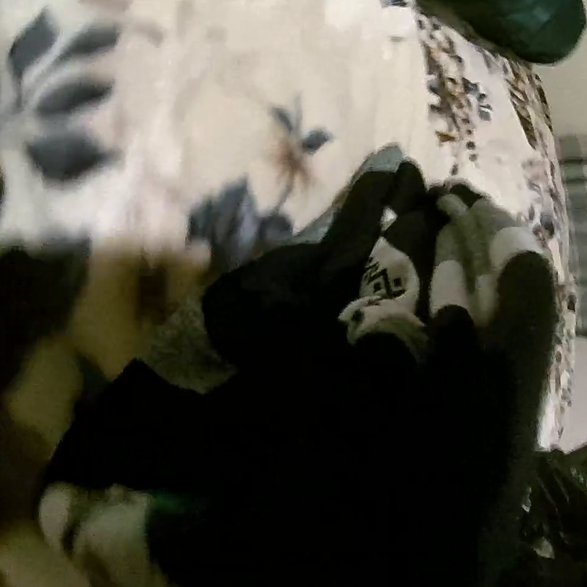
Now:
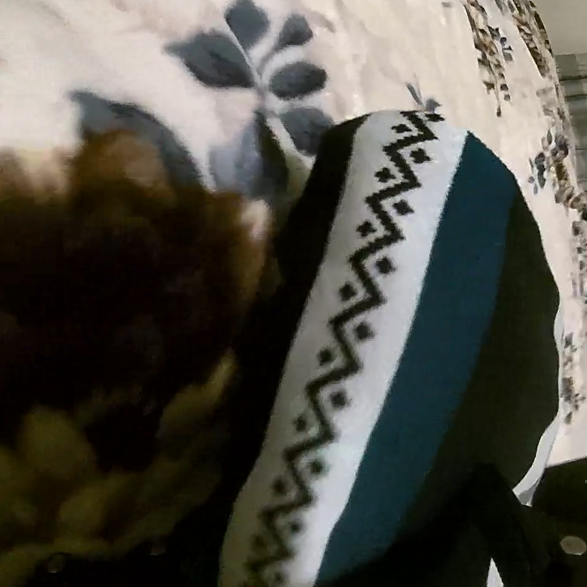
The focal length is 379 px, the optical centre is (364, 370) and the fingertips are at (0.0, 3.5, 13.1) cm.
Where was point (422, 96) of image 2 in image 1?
[304, 123]
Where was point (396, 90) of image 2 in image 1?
[243, 109]
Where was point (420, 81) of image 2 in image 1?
[306, 106]
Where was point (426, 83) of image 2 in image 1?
[317, 110]
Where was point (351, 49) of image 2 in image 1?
[177, 61]
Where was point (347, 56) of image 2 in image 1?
[167, 70]
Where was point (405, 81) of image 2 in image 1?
[272, 103]
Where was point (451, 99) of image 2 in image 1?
[358, 133]
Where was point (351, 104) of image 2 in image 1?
[143, 121]
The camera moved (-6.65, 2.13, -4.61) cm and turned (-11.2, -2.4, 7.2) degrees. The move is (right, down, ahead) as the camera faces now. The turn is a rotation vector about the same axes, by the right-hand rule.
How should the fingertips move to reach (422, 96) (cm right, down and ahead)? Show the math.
Same point in image 1: (304, 123)
Lens distortion: too large to triangulate
Estimated depth ≈ 16.4 cm
Right of the camera ≈ 3.1 cm
Down from the camera ≈ -14.9 cm
From the fingertips = (right, down, depth) - fingertips = (3.1, -14.9, 16.4) - (0.0, 3.5, 13.1) = (3.1, -18.4, 3.3) cm
Would the fingertips close on that exact spot? no
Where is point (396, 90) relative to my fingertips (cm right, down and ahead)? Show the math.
Same point in image 1: (243, 109)
Lens distortion: too large to triangulate
Estimated depth ≈ 14.3 cm
Right of the camera ≈ 1.5 cm
Down from the camera ≈ -13.3 cm
From the fingertips = (right, down, depth) - fingertips = (1.5, -13.3, 14.3) - (0.0, 3.5, 13.1) = (1.5, -16.8, 1.2) cm
Would the fingertips close on that exact spot? no
